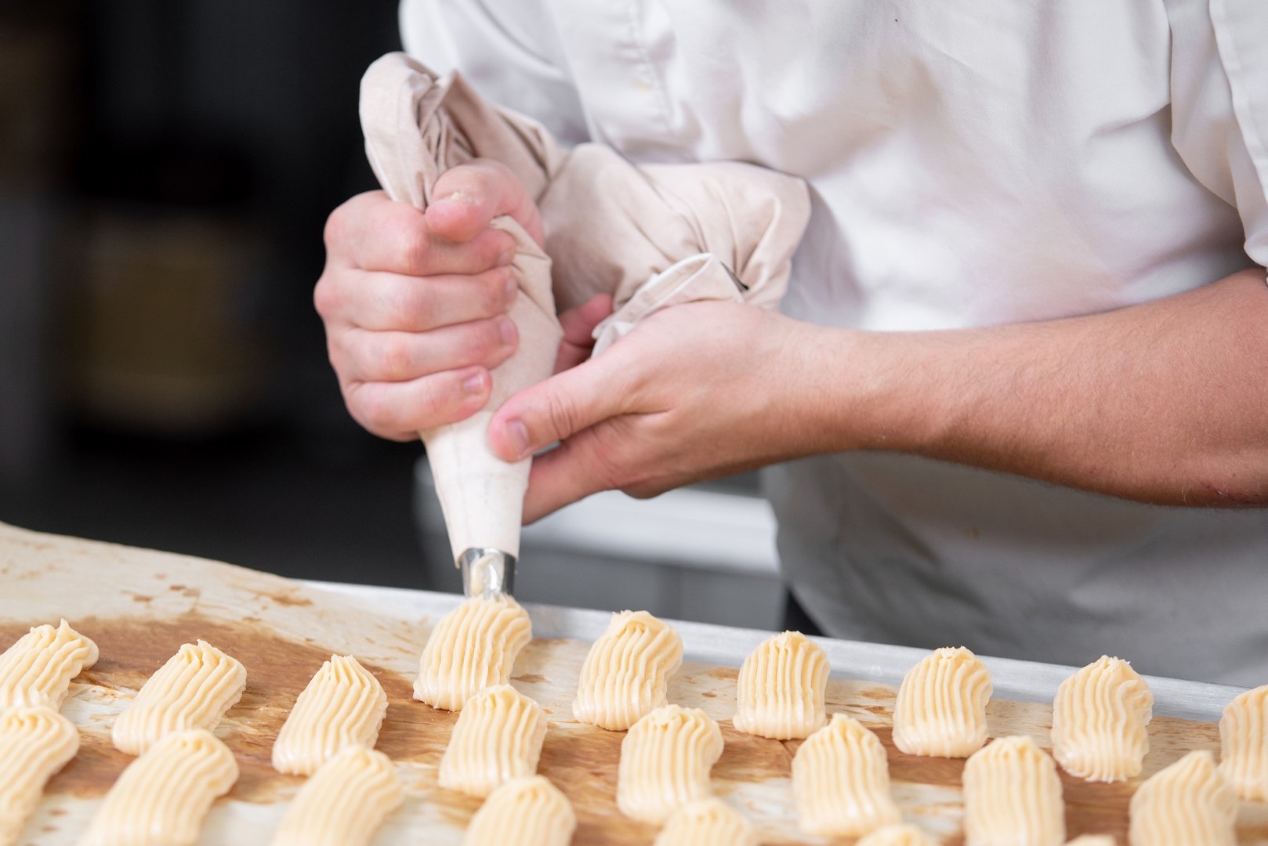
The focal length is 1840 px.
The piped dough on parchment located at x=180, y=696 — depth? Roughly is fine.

65 cm

